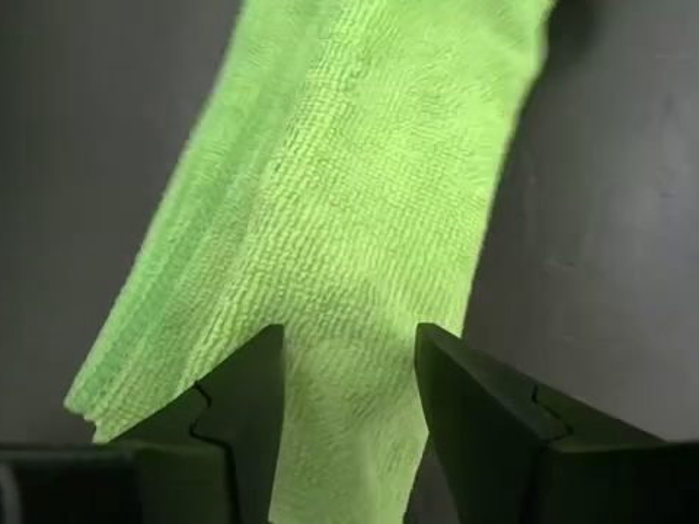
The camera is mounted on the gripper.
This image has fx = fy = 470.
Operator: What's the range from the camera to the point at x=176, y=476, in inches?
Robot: Along the camera's viewing axis, the point at x=176, y=476 is 1.6in out.
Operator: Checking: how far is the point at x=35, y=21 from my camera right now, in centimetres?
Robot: From the viewpoint of this photo, the point at x=35, y=21 is 15.2cm away.
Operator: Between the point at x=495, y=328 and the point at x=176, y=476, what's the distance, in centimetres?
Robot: In the real scene, the point at x=495, y=328 and the point at x=176, y=476 are separated by 14.5cm, point to point.
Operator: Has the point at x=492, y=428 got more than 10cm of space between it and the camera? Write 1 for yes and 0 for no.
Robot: 0
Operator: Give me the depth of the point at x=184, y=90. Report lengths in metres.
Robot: The point at x=184, y=90 lies at roughly 0.161m from the camera.
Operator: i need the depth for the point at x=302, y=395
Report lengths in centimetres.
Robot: The point at x=302, y=395 appears at a camera distance of 12.1cm.
